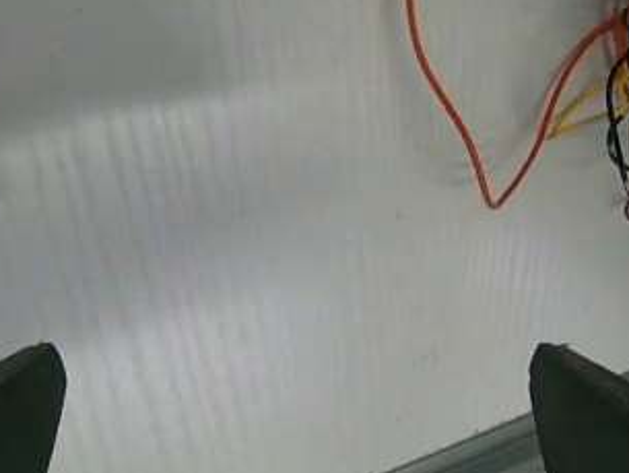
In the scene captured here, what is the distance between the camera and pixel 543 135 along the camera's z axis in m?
0.240

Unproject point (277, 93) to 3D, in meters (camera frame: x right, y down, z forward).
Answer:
(-0.009, -0.034, 0.194)

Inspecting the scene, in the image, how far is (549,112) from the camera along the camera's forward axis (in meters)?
0.236

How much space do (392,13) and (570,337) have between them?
15.1 cm

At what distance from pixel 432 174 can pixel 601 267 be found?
0.300 feet

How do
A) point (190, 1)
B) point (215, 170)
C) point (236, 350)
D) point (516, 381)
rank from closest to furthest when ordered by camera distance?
point (190, 1)
point (215, 170)
point (236, 350)
point (516, 381)

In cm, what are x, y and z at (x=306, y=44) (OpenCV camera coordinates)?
(-0.2, -4.5, 19.1)

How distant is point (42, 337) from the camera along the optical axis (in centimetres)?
19.5

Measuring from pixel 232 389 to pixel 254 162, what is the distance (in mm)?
70

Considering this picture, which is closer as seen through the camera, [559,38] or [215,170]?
[215,170]

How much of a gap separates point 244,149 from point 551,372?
9.3 centimetres

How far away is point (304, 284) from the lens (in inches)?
8.86

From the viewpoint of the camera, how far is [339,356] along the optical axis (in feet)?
0.802

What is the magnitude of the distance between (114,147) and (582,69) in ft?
0.445

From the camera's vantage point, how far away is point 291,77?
19.4cm

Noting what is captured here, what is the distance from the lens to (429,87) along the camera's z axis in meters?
0.213

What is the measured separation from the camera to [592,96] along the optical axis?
0.791 ft

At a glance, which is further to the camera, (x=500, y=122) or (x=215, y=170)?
(x=500, y=122)

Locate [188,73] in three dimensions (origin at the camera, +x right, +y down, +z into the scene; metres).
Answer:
(-0.028, -0.036, 0.181)

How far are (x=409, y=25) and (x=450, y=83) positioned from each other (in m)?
0.023

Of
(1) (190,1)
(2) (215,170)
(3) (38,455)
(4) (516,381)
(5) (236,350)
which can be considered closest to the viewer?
(3) (38,455)

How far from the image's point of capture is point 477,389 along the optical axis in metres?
0.283

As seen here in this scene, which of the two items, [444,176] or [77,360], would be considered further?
[444,176]
